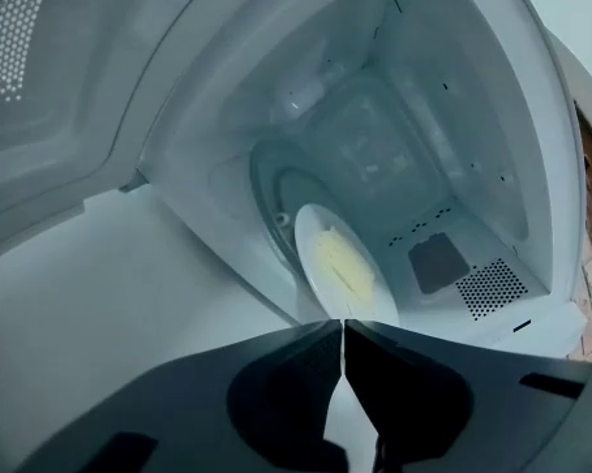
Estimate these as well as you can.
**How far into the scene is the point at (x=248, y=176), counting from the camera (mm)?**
163

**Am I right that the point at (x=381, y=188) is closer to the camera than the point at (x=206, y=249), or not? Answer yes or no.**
No

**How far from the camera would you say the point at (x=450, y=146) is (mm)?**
204

